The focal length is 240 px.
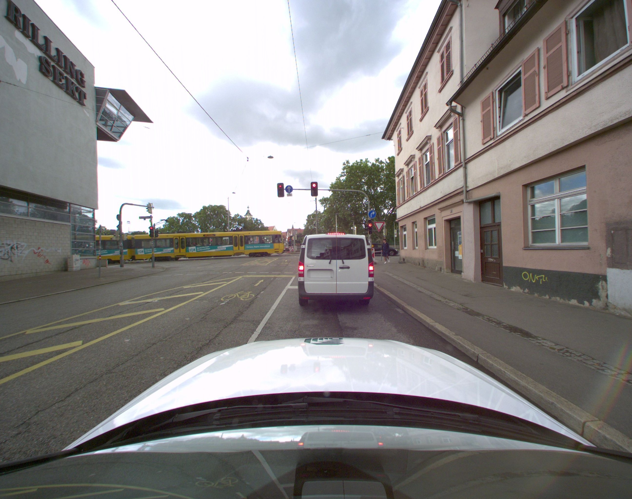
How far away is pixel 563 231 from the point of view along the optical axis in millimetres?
5896

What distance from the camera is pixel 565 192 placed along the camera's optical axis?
5812mm

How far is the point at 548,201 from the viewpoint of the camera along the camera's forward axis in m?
6.31

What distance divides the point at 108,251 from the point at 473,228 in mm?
36863

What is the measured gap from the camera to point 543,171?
6.20 meters

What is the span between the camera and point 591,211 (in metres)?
5.13

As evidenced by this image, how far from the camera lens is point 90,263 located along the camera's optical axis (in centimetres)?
1869

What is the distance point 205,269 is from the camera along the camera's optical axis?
16.3 metres

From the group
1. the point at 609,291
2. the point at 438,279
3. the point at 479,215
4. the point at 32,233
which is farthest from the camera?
the point at 32,233

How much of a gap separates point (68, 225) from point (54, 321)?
56.0 feet

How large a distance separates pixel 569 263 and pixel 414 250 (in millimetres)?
10294

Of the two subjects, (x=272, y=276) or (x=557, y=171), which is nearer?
(x=557, y=171)

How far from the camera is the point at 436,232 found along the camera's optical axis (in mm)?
12252

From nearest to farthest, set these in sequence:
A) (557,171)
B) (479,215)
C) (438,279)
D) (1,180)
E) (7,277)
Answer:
1. (557,171)
2. (479,215)
3. (438,279)
4. (1,180)
5. (7,277)

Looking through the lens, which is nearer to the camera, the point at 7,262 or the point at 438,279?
the point at 438,279

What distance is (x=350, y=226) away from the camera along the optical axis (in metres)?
51.1

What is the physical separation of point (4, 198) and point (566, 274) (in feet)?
79.1

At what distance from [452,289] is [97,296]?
11875 millimetres

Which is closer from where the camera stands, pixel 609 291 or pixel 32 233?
pixel 609 291

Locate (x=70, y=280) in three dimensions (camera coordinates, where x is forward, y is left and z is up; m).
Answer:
(12.46, 13.16, -1.67)

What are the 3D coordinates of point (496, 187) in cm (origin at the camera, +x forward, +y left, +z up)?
(786, -583, 198)

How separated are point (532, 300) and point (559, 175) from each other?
124 inches

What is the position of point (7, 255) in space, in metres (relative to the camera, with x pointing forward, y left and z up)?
(12.71, 16.83, -0.38)
